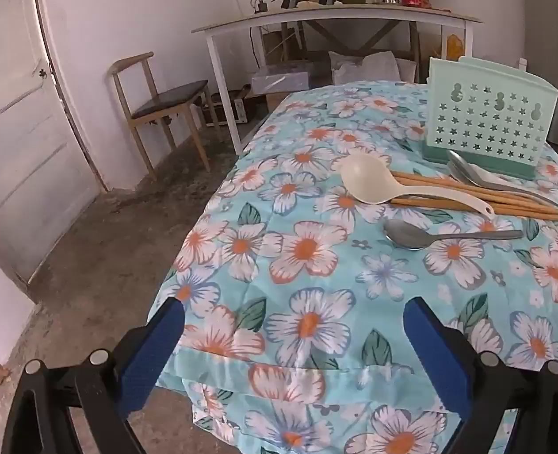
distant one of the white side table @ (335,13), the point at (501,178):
the white side table @ (335,13)
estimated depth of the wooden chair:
117 centimeters
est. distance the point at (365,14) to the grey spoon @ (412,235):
97 centimeters
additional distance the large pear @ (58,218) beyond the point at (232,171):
no large pear in this image
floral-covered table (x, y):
(291,283)
